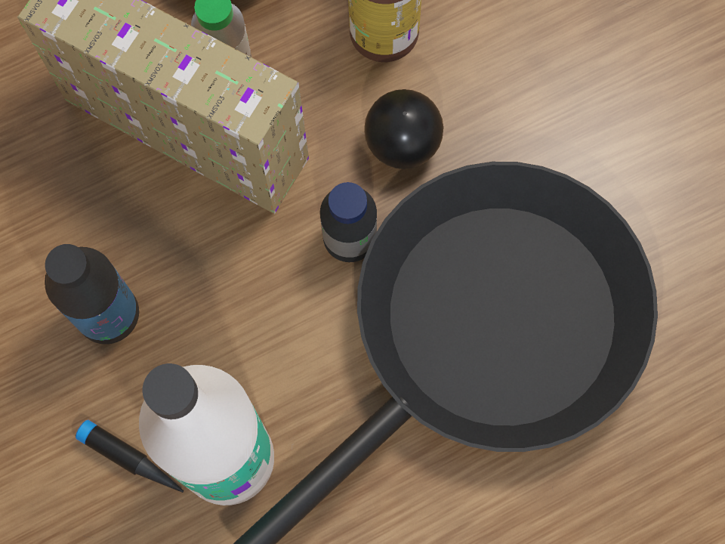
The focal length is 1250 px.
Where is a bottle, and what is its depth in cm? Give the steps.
Pixel: (348, 221)
Edges: (321, 222), (376, 222)
Apparent size = 376 - 321 = 55 px
Physical size ≈ 4.4 cm
Depth = focal length * physical size / apparent size = 1250 * 4.4 / 55 = 100.0 cm
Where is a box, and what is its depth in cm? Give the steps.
Pixel: (175, 91)
Edges: (25, 6), (307, 159)
Apparent size = sqrt((307 - 25)^2 + (159 - 6)^2) = 321 px
Physical size ≈ 26.1 cm
Depth = focal length * physical size / apparent size = 1250 * 26.1 / 321 = 101.6 cm
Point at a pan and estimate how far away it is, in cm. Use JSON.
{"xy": [493, 319], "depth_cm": 103.3}
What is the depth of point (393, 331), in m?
1.031
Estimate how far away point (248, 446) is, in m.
0.835
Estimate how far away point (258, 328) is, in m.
1.037
